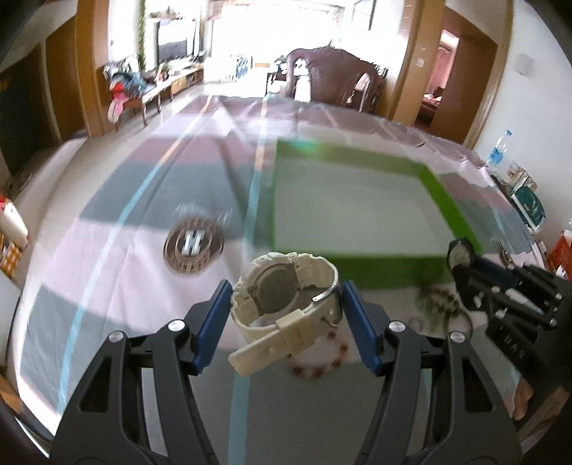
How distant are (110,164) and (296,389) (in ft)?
7.891

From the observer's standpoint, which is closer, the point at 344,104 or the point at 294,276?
the point at 294,276

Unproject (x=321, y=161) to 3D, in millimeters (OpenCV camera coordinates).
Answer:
(56, -103, 337)

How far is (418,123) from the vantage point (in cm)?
330.9

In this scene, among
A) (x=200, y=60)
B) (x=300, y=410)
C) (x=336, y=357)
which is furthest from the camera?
(x=200, y=60)

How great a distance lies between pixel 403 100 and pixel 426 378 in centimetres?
241.3

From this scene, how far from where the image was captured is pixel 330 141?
482 millimetres

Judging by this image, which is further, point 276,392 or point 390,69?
point 390,69

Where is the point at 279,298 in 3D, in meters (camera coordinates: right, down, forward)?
(-0.004, 0.041, 0.122)

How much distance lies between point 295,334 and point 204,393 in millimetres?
135

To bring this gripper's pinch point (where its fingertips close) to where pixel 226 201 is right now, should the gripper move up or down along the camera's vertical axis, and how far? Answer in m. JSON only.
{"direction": "up", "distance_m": 0.071}

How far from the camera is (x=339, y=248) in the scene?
0.273m

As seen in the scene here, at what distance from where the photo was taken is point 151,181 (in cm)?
32.4

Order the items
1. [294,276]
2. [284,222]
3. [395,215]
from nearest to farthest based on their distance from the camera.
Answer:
[294,276] → [284,222] → [395,215]

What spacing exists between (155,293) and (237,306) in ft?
0.494

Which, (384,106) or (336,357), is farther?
(384,106)

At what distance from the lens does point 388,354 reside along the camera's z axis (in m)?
0.060

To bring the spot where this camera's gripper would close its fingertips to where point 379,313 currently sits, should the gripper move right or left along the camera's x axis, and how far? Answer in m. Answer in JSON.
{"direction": "right", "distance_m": 0.039}

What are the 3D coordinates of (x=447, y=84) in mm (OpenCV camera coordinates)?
(2384, -2106, 2059)

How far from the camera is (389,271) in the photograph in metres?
0.203

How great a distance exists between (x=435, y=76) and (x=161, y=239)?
22.108 ft

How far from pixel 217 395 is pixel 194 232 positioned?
193 millimetres

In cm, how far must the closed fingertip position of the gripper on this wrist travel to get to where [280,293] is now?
0.9

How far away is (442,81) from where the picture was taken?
3.666 meters

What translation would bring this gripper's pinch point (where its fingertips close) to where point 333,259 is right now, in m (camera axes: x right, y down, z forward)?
(0.039, -0.008, 0.049)

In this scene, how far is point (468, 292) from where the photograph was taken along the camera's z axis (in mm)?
126

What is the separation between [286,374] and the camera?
6.69 inches
